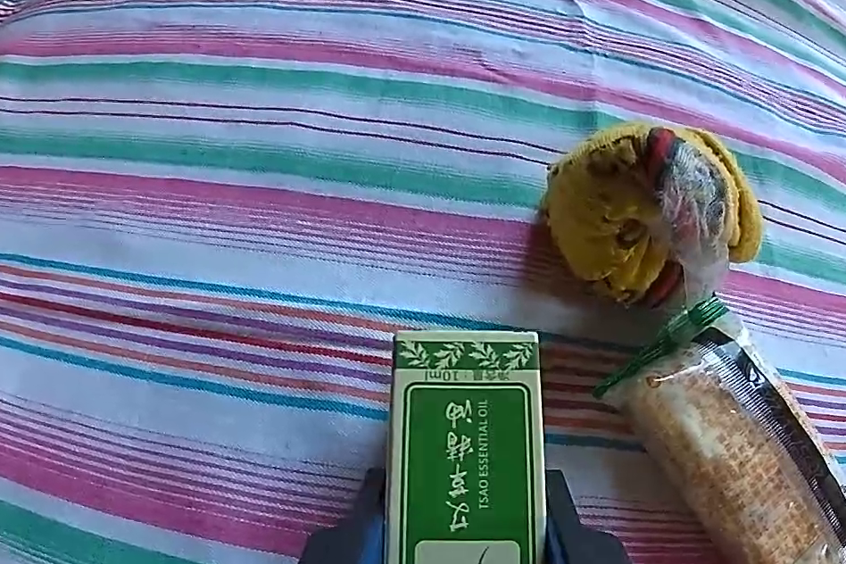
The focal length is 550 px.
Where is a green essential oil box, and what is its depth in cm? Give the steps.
Pixel: (464, 493)
Edge pixels: (386, 502), (544, 503)
Apparent size = sqrt((544 - 386)^2 + (503 - 502)^2) = 158 px
Actual size: about 3.1 cm
Distance from the camera = focal length * actual size / apparent size = 550 * 3.1 / 158 = 10.8 cm
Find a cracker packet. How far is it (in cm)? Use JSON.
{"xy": [743, 476], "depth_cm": 12.3}
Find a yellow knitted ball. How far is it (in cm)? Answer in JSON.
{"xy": [654, 226], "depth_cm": 13.1}
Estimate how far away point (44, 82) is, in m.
0.173
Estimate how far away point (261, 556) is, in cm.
12.0
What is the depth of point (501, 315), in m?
0.159
